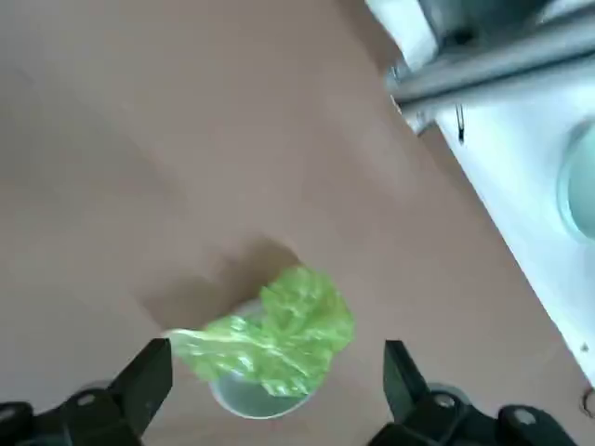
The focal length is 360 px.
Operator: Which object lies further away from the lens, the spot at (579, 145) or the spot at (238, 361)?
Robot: The spot at (579, 145) is the farther one.
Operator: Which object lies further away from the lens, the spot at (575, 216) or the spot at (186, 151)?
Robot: The spot at (575, 216) is the farther one.
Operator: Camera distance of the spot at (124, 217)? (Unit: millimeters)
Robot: About 320 mm.
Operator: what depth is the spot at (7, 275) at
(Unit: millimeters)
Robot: Somewhere near 296 mm.
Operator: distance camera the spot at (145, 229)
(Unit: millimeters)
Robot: It's roughly 328 mm from the lens.
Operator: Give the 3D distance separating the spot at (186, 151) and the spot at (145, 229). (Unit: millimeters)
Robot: They're about 80 mm apart.
